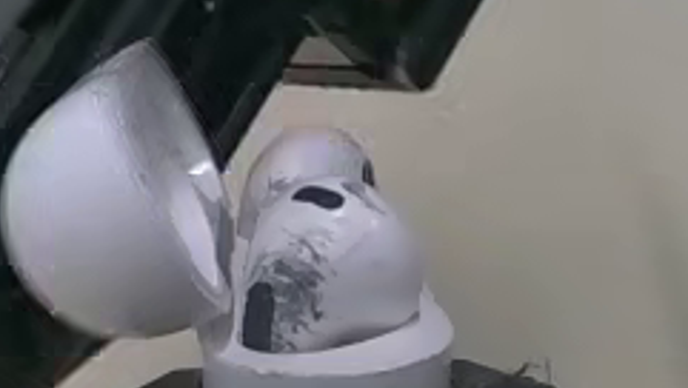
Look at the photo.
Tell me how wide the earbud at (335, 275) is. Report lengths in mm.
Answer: 13 millimetres
